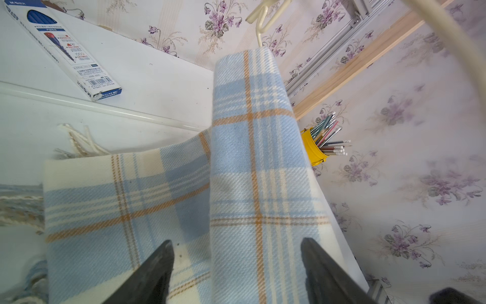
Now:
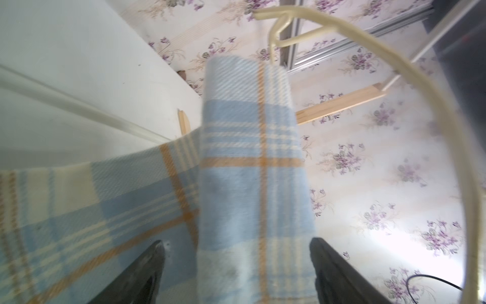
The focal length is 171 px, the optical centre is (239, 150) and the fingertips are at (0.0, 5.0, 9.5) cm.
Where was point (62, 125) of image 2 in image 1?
[163, 133]
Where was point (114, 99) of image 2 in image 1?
[192, 115]
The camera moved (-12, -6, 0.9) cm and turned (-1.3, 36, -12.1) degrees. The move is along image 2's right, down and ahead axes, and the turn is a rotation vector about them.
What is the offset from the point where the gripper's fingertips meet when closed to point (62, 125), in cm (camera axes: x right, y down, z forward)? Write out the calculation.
Match in image 1: (163, 133)
Lens distortion: small
Corrected for the turn = (163, 133) rotated by (1.3, -36, 12.1) degrees = (-42, 68)
Shift in x = -42 − 62 = -104 px
Pixels from centre = -42 − 239 = -281 px
Depth = (focal length × move right − pixels from centre × move ahead) ÷ shift = (171 × (-12) − (-281) × 0.9) ÷ (-104) = (-2052 − (-252.9)) ÷ (-104) = -1799.1 ÷ (-104) = 17.3 cm
Right of the camera ≈ -18.0 cm
Down from the camera ≈ -2.4 cm
From the fingertips = (right, down, depth) − fingertips = (-18.0, -2.4, 17.3) − (0.0, 5.0, 9.5) = (-18.0, -7.4, 7.8) cm
Is that point where the fingertips would close? no
